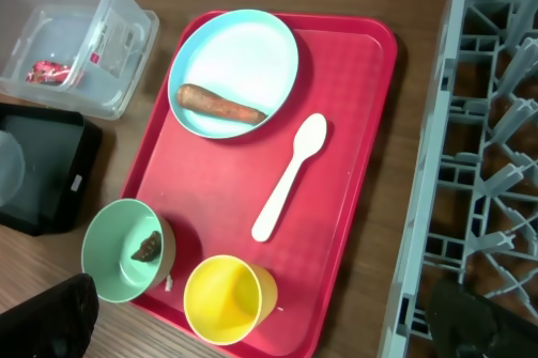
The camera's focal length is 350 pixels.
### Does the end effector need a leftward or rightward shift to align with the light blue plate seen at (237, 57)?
Left

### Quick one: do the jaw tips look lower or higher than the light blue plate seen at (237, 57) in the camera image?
Lower

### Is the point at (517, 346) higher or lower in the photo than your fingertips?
Lower

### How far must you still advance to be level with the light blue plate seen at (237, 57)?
41.8 centimeters

